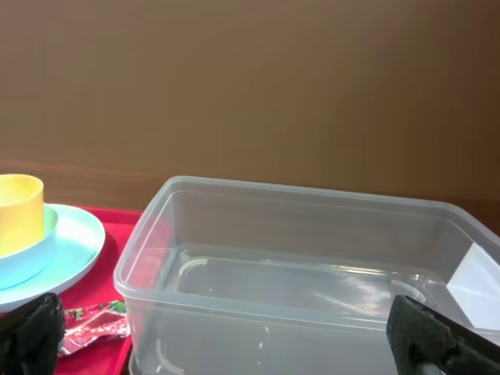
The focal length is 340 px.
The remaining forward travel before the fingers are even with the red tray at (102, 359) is five inches.
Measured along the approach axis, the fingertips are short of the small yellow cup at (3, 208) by eight inches.
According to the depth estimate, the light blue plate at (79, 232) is sixteen inches from the camera.
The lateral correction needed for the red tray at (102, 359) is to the left.
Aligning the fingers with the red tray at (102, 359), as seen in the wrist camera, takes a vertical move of seven inches down.
